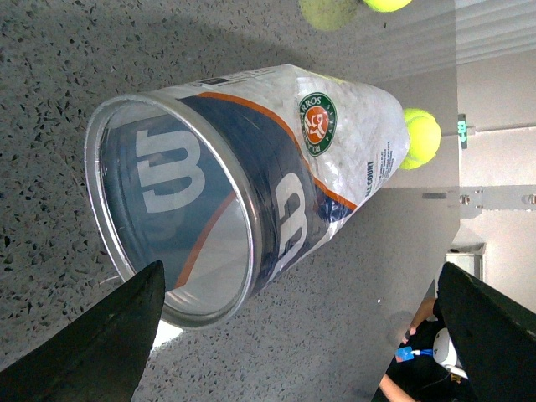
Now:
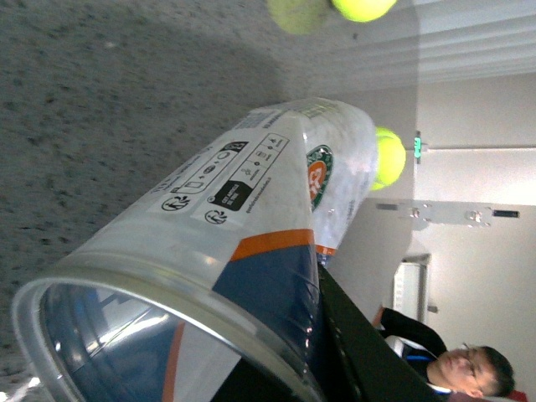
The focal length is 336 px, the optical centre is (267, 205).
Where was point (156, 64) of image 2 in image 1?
[221, 69]
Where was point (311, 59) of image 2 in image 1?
[343, 51]
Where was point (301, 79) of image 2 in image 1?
[335, 71]
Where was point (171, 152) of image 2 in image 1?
hidden
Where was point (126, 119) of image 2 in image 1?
hidden
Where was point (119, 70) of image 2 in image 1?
[197, 77]
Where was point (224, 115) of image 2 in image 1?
hidden
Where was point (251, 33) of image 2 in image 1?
[290, 36]
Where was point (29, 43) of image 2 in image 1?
[143, 64]
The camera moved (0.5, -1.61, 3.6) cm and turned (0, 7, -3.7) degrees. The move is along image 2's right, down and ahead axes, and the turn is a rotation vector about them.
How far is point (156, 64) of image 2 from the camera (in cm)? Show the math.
In image 1: (221, 69)
Lens distortion: small
Without the rotation = (221, 69) rotated by (0, -7, 3.7) degrees = (187, 62)
Disparity in x = 187 − 156 = 31 px
Pixels from centre = 187 − 267 = -80 px
Depth = (focal length × move right − pixels from centre × move ahead) ÷ disparity = (336 × 0.5 − (-80) × 3.6) ÷ 31 = (168 − (-288)) ÷ 31 = 456 ÷ 31 = 14.7 cm
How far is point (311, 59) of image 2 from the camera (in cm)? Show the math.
In image 1: (343, 51)
Lens distortion: small
Without the rotation = (343, 51) rotated by (0, -7, 3.7) degrees = (310, 58)
Disparity in x = 310 − 311 = -1 px, too small to triangulate
Depth by eye ≈ 29.6 cm
